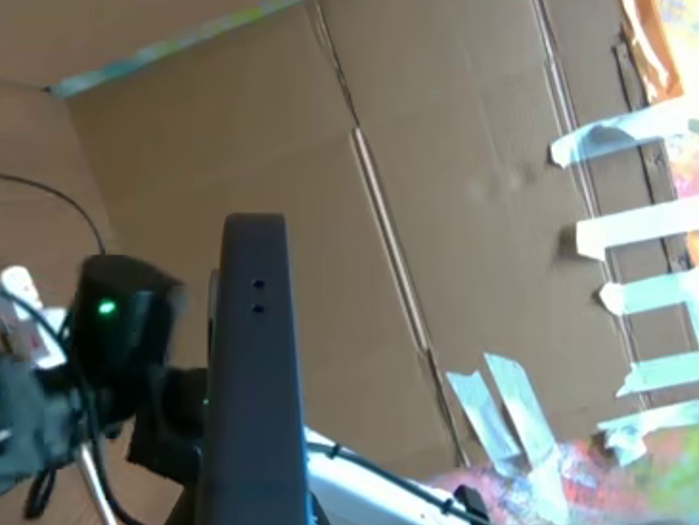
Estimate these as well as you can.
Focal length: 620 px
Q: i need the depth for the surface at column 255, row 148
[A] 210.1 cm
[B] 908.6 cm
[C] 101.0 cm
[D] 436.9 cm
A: C
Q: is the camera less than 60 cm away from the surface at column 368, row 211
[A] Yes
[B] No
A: B
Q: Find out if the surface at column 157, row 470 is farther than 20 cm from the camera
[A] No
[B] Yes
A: B
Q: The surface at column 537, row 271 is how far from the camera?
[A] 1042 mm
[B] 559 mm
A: A
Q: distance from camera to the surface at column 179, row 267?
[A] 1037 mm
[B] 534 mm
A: A
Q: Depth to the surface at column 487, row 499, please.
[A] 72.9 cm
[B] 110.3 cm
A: B
